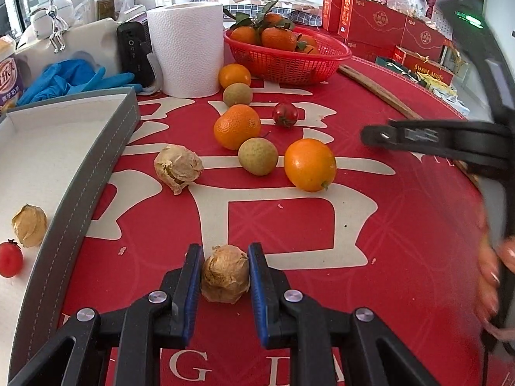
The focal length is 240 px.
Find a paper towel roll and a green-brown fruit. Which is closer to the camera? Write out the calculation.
Paper towel roll: at (187, 47), depth ≈ 19.8 cm
Green-brown fruit: at (258, 156), depth ≈ 15.2 cm
Compare the depths: 15.2 < 19.8
Closer: green-brown fruit
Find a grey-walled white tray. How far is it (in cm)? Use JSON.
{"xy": [74, 206], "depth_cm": 12.2}
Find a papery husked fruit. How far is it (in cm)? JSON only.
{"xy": [226, 276], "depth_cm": 10.2}
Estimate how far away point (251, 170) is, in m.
0.157
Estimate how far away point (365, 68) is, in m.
0.328
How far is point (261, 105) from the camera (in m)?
0.227
